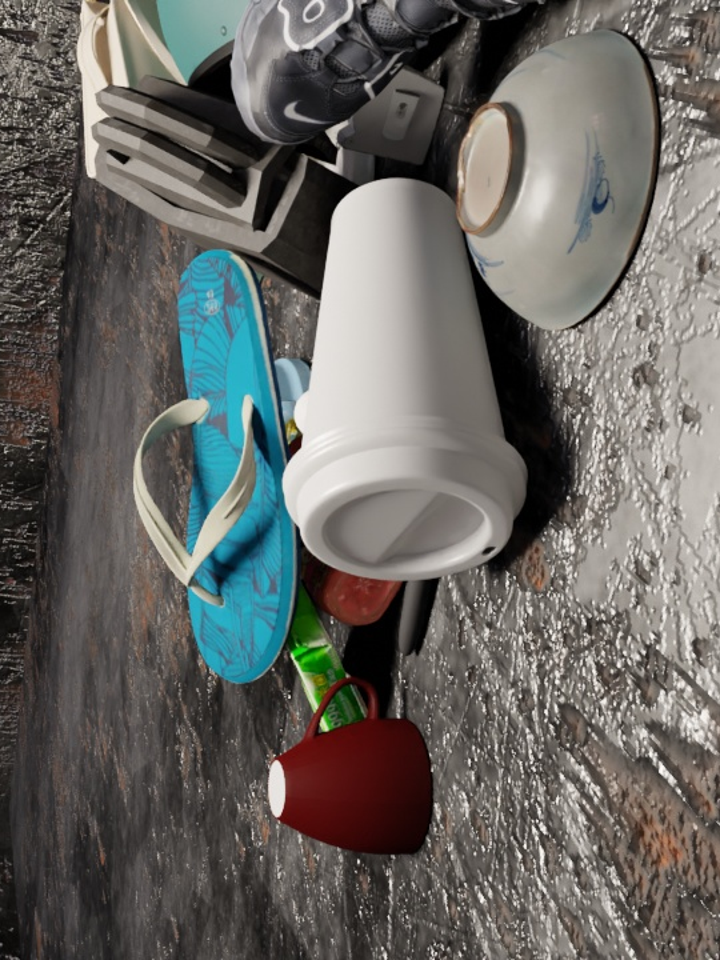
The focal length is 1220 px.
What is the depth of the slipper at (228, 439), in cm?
80.8
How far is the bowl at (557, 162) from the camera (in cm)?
62.7
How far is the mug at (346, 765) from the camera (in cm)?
79.2
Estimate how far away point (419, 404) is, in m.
0.641
